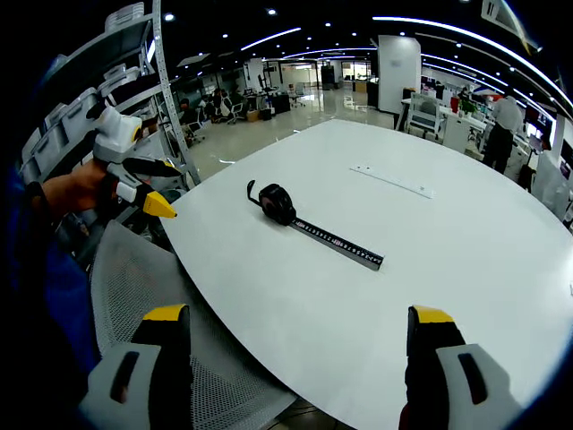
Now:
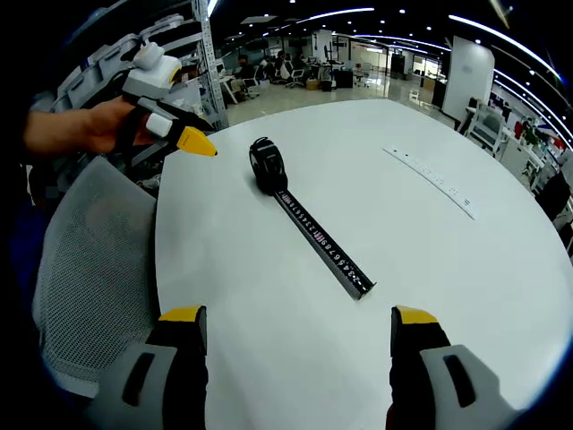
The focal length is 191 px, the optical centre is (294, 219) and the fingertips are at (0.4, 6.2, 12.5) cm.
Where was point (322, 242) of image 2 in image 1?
[340, 244]
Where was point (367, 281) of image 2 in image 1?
[378, 257]
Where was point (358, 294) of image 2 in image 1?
[377, 266]
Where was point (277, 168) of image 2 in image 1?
[289, 204]
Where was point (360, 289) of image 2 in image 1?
[377, 263]
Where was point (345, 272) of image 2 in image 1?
[363, 257]
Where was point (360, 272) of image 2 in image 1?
[372, 253]
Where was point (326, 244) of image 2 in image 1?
[343, 245]
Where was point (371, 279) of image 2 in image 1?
[380, 255]
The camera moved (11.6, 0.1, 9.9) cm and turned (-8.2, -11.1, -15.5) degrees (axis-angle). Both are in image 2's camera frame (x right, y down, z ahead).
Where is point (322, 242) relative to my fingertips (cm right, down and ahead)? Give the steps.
Match in image 1: (340, 244)
Lens distortion: small
Corrected for the turn = (340, 244) rotated by (8.2, 11.1, 15.5) degrees = (375, 235)
Parallax in x = 375 − 322 = 53 px
Pixels from centre = 375 − 294 = 81 px
Depth = (focal length × move right − pixels from centre × move ahead) ÷ parallax = (191 × 11.6 − 81 × 9.9) ÷ 53 = (2215.6 − 801.9) ÷ 53 = 1413.7 ÷ 53 = 26.7 cm
Right of the camera = (x − centre x) × depth ÷ focal length = (322 − 294) × 26.7 ÷ 191 = 3.9 cm
Down from the camera = (y − centre y) × depth ÷ focal length = (242 − 219) × 26.7 ÷ 191 = 3.2 cm
Offset = (right, down, depth) − fingertips = (3.9, 3.2, 26.7) − (0.4, 6.2, 12.5) = (3.5, -3.0, 14.2) cm
Between the fingers? no
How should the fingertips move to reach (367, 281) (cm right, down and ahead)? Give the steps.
Match in image 1: (378, 257)
Lens distortion: too large to triangulate
Estimated depth ≈ 21.1 cm
Right of the camera ≈ 8.9 cm
Down from the camera ≈ 7.5 cm
Offset = (right, down, depth) − fingertips = (8.9, 7.5, 21.1) − (0.4, 6.2, 12.5) = (8.5, 1.3, 8.6) cm
Between the fingers? no
